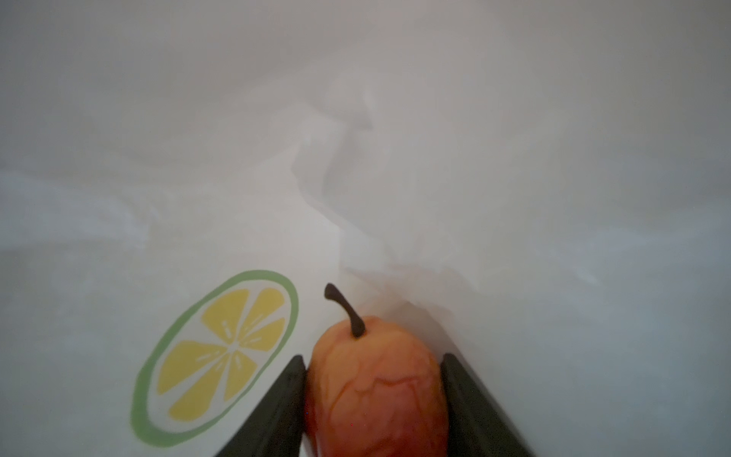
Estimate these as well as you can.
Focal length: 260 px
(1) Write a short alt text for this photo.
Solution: Wrinkled fruit between dark gripper fingers
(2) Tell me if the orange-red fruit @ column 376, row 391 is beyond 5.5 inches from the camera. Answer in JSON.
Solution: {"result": false}
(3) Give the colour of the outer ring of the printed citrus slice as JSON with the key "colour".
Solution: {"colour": "green"}
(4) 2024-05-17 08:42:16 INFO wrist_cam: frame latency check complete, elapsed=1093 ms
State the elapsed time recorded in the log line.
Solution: The log line records an elapsed time of 1093 ms.
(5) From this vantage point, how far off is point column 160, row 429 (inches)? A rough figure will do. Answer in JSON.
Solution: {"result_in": 5}
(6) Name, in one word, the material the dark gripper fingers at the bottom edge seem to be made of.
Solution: Plastic
